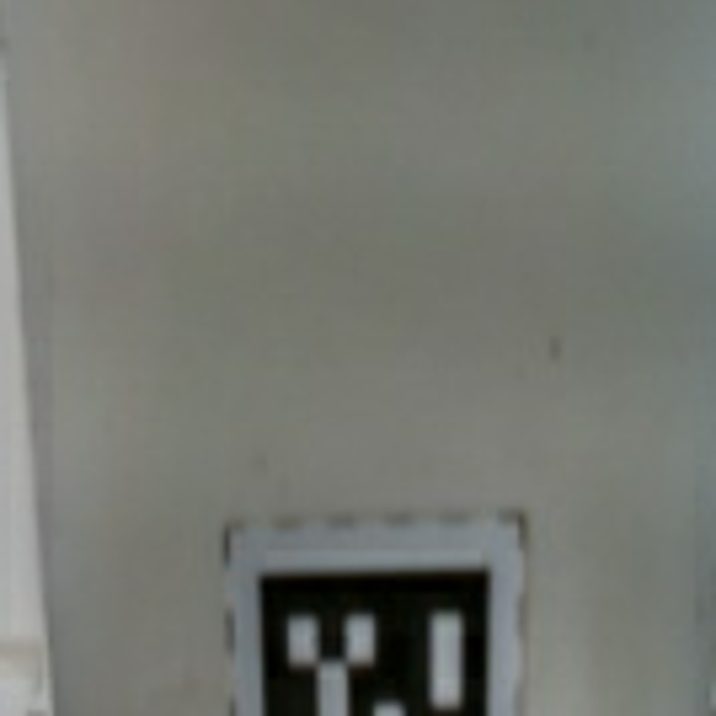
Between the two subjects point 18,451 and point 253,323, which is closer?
point 253,323

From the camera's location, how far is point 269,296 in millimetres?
67

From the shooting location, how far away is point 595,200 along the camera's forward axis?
68 mm

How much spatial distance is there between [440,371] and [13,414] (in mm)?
69

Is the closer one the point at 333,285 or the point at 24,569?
the point at 333,285

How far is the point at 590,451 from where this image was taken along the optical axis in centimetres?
7.0

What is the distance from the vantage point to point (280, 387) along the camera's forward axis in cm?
6.8

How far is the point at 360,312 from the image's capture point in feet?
0.221

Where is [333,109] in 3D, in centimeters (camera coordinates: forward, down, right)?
(6.6, -1.1, -0.2)

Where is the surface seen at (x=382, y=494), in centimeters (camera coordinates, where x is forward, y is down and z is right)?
(6.9, 0.6, 0.2)

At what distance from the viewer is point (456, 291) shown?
6.8 centimetres

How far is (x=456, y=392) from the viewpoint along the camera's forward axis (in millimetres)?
69

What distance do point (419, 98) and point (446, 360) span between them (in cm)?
1.2

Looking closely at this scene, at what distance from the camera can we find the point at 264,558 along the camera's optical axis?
0.227ft

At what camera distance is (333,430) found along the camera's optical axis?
6.8 centimetres

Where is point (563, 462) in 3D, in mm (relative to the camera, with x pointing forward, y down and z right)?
(70, 5, 17)
